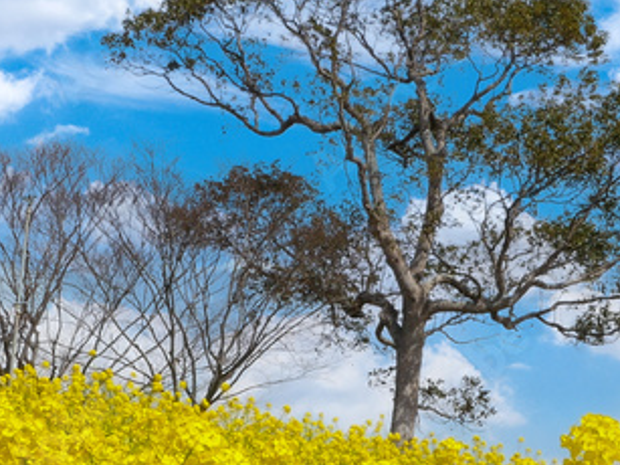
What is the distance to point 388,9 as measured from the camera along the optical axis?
80.9 ft

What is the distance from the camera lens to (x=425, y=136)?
24561 millimetres

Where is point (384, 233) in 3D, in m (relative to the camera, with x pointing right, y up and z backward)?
(1.38, -0.02, -23.65)

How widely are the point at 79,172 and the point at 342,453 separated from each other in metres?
17.2

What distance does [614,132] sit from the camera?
77.8ft

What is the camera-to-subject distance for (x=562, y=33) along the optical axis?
80.6 ft

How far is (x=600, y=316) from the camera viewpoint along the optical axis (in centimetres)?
2467

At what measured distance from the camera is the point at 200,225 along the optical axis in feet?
84.3

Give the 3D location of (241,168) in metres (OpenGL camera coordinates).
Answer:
(-1.37, 1.25, -25.36)

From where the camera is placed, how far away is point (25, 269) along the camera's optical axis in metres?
27.2

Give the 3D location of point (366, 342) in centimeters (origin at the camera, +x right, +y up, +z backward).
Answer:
(110, -217, -2503)

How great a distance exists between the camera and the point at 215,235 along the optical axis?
25.5 metres

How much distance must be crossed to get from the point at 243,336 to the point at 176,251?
2365 millimetres

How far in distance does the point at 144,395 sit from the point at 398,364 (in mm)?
11427

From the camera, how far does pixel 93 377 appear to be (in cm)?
1339
